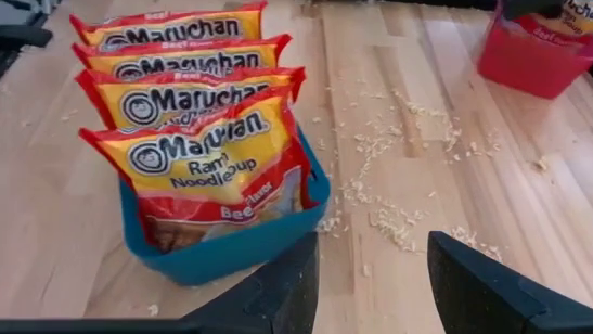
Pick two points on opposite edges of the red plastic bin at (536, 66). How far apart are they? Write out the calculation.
Physical size ≈ 12.0 cm
Edge pixels: (485, 41), (585, 72)
Size in pixels = √((585 - 485)² + (72 - 41)²) = 105 px
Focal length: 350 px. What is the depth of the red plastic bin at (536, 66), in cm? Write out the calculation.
Depth = focal length × physical size / size in pixels = 350 × 12.0 / 105 = 40.0 cm
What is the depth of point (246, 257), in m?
0.246
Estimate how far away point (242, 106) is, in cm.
21.7
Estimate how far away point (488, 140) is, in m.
0.392
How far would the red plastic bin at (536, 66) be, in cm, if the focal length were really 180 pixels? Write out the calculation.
Depth = focal length × physical size / size in pixels = 180 × 12.0 / 105 = 20.6 cm
